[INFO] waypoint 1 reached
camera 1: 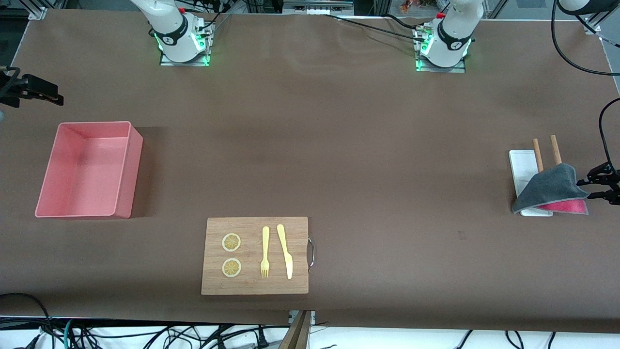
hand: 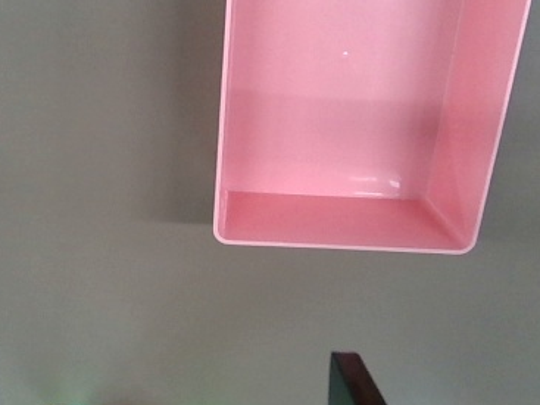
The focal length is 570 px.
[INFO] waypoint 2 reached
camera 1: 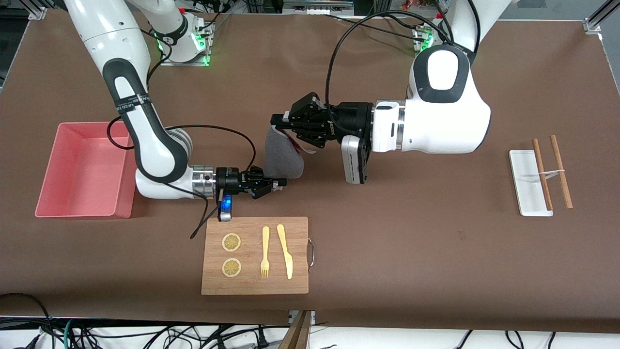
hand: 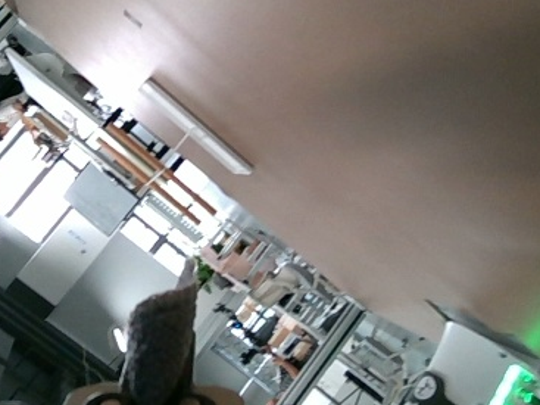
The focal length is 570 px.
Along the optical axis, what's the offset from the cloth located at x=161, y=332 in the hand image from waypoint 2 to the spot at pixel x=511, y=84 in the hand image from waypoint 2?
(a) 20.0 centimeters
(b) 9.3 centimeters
a
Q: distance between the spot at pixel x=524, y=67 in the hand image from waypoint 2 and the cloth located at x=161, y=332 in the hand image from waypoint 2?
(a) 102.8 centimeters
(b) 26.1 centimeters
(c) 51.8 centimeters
b
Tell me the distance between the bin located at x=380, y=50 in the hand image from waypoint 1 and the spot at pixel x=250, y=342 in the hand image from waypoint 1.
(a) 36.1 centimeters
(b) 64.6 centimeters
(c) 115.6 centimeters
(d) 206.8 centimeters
a
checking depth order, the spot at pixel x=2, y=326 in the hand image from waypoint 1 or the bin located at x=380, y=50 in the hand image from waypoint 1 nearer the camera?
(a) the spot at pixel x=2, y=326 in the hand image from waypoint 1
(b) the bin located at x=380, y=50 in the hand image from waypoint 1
b
